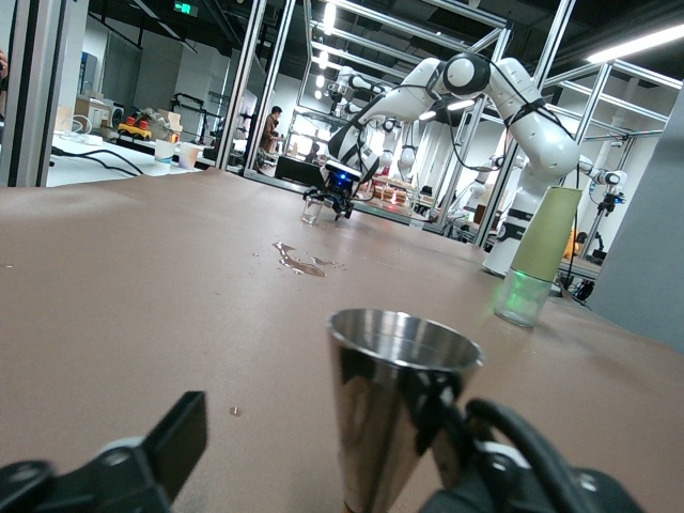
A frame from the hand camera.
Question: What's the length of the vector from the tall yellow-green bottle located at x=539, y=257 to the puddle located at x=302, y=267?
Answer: It comes to 0.381 m.

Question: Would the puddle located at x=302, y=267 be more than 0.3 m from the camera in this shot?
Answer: yes

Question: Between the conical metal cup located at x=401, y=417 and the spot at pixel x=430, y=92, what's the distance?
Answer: Approximately 1.185 m.

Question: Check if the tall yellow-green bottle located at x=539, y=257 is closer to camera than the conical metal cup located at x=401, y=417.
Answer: no

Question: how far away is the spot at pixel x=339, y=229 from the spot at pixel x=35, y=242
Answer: Just about 0.778 m.

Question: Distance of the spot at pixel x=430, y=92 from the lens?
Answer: Roughly 1.172 m from the viewpoint.

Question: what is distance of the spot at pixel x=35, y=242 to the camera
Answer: 0.423 m from the camera.

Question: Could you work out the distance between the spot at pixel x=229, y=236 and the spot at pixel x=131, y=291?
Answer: The distance is about 0.317 m.

